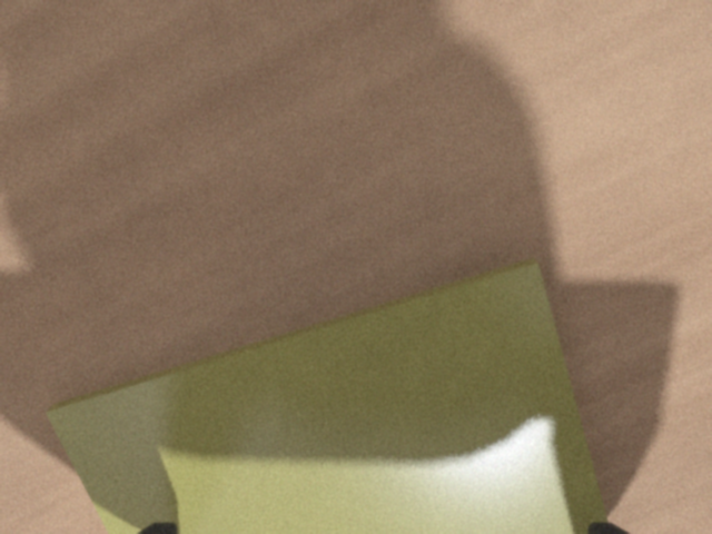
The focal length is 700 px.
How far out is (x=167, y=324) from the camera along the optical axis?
0.430 feet

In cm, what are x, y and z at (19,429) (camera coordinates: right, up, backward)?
(-6.6, -3.2, -13.9)

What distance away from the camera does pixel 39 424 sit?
138 millimetres

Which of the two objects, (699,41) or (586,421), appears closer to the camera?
(699,41)

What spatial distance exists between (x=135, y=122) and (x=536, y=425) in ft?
0.296

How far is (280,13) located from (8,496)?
0.360 ft

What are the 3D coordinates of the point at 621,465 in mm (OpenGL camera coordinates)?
(52, -39, -137)

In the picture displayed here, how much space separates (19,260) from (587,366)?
10.6 centimetres

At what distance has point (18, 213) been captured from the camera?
12.5 centimetres

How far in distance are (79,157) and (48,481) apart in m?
0.067

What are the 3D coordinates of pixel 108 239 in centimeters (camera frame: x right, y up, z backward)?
(-4.4, 0.5, -12.6)

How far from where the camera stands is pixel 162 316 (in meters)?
0.131

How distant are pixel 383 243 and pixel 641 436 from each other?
63 millimetres

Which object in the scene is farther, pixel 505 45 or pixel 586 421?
pixel 586 421

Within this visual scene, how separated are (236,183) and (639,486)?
0.097 metres

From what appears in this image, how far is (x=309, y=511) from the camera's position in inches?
5.46

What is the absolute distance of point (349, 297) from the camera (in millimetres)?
128

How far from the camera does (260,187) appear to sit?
123 mm

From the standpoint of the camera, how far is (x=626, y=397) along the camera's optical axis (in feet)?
0.436

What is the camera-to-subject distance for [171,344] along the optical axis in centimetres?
13.2
